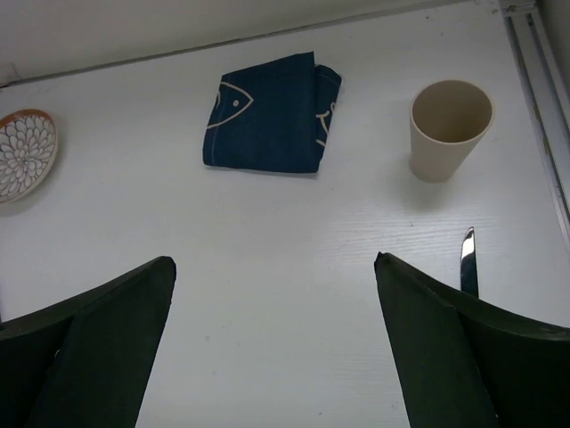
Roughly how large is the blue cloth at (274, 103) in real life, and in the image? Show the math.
Physical size ≈ 18.7 cm
Endpoints: (258, 170), (285, 58)
Size in the image = sqrt((285 - 258)^2 + (170 - 58)^2) = 115 px
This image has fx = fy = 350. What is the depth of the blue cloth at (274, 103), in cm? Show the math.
Distance from the camera = focal length * physical size / size in the image = 350 * 18.7 / 115 = 56.9 cm
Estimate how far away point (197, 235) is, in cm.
54.3
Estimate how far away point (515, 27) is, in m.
0.553
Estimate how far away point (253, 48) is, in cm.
65.5
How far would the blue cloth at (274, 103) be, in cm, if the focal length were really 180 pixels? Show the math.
Distance from the camera = focal length * physical size / size in the image = 180 * 18.7 / 115 = 29.3 cm
